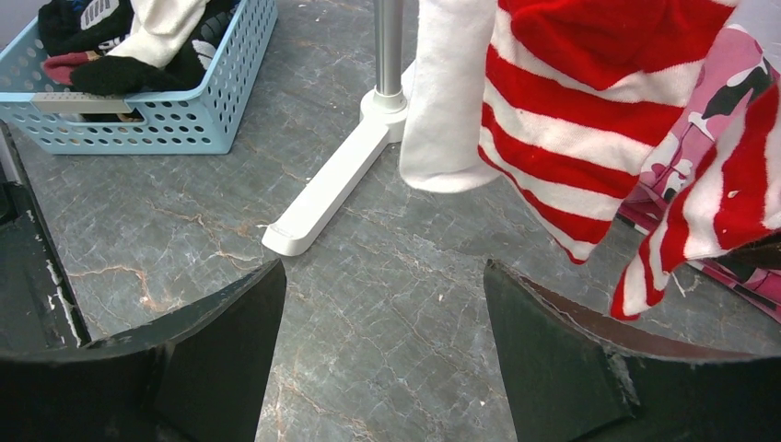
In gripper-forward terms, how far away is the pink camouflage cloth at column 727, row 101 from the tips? approximately 9.3 in
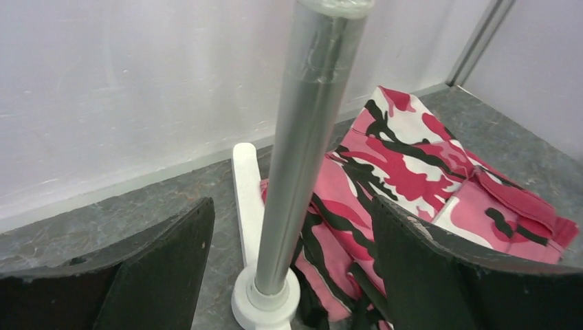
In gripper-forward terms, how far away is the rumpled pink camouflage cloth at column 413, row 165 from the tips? approximately 6.1 in
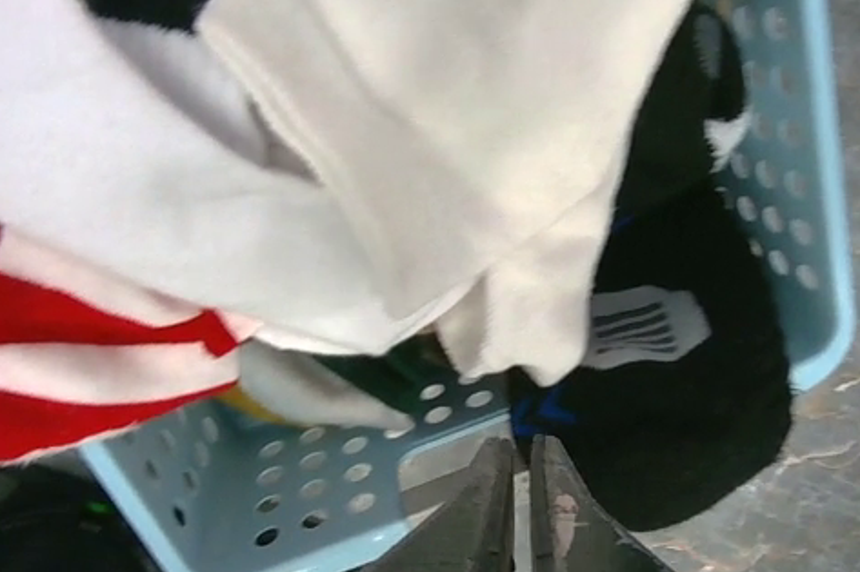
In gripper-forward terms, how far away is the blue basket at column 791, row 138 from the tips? approximately 4.1 in
